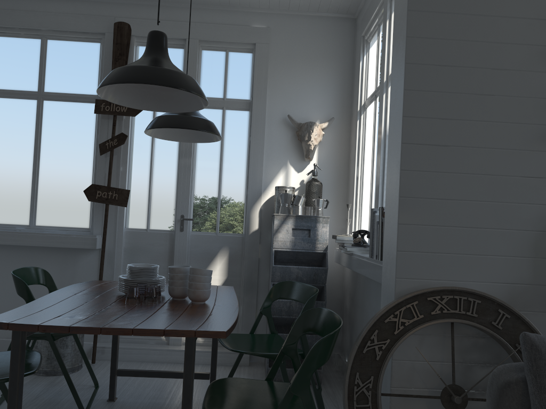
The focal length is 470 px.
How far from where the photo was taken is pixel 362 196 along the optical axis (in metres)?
4.55

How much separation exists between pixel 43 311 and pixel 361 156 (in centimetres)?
315

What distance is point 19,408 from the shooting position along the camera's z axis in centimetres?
212

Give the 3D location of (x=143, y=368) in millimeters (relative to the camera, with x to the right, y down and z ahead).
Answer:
(-1228, 1469, 4470)

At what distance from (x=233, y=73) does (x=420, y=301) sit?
337cm

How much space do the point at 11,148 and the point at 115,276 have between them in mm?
1716

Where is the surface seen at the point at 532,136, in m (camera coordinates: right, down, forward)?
(1.44, -0.42, 2.62)

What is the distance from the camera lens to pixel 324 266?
4330mm

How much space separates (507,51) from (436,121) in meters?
0.57

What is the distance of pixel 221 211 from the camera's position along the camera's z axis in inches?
195

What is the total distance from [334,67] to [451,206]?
2.83m

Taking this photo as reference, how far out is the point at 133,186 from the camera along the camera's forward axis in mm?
4927

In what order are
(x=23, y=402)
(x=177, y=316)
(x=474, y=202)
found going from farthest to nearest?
(x=23, y=402), (x=474, y=202), (x=177, y=316)

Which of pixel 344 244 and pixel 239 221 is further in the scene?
pixel 239 221

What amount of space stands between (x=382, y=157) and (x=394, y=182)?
3.31 ft

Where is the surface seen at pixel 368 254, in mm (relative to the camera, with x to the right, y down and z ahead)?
(738, 324, 3666)

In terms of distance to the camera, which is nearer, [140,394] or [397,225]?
[397,225]

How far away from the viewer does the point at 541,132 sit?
2.63 m

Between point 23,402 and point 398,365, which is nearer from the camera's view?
point 398,365

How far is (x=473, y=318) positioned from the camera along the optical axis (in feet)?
8.20

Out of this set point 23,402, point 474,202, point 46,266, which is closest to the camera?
point 474,202

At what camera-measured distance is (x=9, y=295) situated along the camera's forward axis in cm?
479

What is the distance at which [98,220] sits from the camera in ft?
15.9
